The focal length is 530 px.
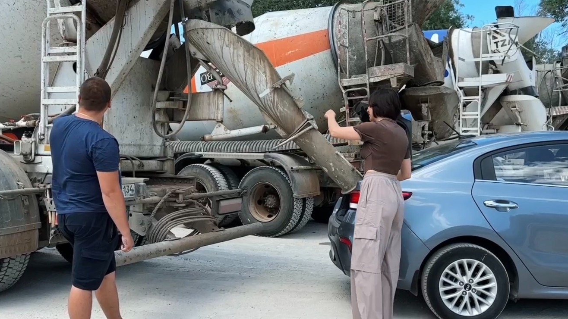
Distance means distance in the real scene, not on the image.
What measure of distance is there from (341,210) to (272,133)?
4.07 metres

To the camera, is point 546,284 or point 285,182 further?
point 285,182

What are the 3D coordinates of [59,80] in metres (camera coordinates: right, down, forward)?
(-1.98, -0.70, 4.67)

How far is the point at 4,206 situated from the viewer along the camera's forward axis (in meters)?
4.28

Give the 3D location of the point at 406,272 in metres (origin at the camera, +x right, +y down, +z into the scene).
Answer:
(0.93, 0.85, 3.97)

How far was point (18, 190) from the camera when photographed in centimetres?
427

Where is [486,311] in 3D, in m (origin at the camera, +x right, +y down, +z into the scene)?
(1.51, 1.13, 3.92)

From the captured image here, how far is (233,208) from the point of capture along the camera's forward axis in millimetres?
5778

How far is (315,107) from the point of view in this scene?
7676 millimetres

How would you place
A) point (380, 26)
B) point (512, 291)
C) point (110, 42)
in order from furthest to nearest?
point (380, 26) → point (110, 42) → point (512, 291)

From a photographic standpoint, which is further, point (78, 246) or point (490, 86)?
point (490, 86)

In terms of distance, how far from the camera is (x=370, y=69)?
270 inches

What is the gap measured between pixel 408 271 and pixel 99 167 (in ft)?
7.68

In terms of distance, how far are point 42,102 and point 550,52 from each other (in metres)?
19.4

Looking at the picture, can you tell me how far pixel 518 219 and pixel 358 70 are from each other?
3.70 metres

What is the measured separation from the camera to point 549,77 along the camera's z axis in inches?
587

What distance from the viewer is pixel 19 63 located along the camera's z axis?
16.3 ft

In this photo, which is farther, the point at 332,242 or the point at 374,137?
the point at 332,242

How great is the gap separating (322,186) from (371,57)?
7.59ft

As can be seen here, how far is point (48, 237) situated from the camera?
4670mm

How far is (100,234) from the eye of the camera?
3.34 m

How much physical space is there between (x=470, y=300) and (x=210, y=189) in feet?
17.1

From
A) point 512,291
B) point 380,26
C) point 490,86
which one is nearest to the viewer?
point 512,291
